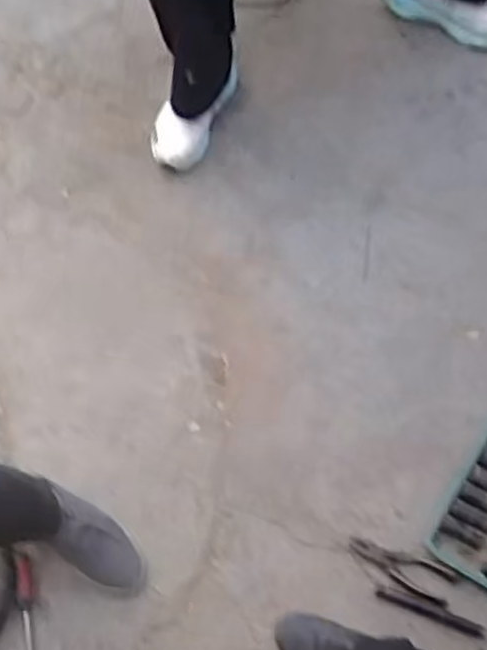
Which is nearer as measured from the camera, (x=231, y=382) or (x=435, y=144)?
(x=231, y=382)

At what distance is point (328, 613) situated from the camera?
118.7cm

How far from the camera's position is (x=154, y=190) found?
1505 millimetres

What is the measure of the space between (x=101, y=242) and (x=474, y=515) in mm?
860

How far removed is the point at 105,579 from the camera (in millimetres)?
1176

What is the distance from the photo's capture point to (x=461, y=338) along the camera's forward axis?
1407 mm

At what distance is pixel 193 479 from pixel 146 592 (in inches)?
8.44

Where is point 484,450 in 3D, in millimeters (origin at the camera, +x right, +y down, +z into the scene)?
(413, 220, 1286)

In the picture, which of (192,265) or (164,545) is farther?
(192,265)

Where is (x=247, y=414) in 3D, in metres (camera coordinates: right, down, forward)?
(0.006, 0.167, 1.343)

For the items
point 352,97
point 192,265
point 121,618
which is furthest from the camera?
point 352,97

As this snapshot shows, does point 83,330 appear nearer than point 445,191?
Yes

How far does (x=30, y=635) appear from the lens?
1.12 metres

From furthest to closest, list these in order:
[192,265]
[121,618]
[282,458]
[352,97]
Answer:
[352,97]
[192,265]
[282,458]
[121,618]

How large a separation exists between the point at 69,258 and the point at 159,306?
206mm

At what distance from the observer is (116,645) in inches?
44.58

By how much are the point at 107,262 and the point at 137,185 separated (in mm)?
174

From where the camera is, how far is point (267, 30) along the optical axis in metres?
1.67

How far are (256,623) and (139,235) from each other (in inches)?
30.21

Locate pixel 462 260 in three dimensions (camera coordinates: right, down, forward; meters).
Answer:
(0.407, -0.112, 1.465)

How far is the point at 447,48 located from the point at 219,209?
0.57 metres

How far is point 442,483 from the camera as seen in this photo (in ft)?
4.16

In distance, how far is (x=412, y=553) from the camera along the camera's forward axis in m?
1.22
